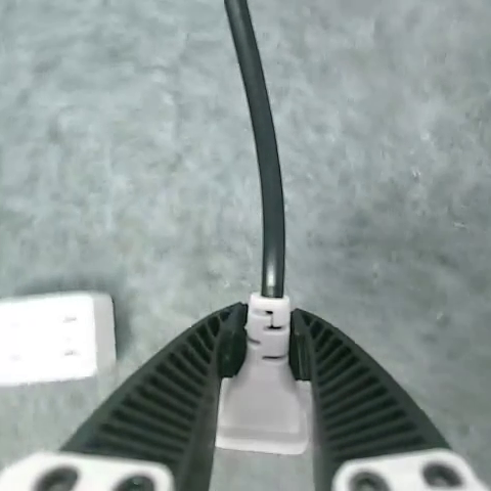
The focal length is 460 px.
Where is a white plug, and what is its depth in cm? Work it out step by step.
Location: (54, 337)
Opposite edges: (34, 295), (43, 382)
Span in pixels = sqrt((43 - 34)**2 + (382 - 295)**2) = 87 px
Actual span ~ 3.3 cm
Distance = focal length * actual span / span in pixels = 460 * 3.3 / 87 = 17.4 cm
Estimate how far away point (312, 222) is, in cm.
19.1
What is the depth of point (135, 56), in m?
0.199
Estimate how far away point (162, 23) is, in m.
0.200
